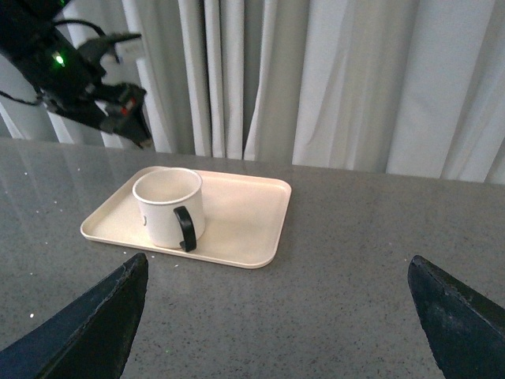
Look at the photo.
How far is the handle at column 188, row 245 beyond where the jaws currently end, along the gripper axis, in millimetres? 243 millimetres
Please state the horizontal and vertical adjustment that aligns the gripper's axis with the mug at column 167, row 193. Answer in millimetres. left by 140 millimetres and down by 173 millimetres
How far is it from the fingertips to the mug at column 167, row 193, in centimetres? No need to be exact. 41 centimetres
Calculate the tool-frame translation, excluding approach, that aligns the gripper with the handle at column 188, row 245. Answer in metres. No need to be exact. left by 0.09 metres and down by 0.19 metres
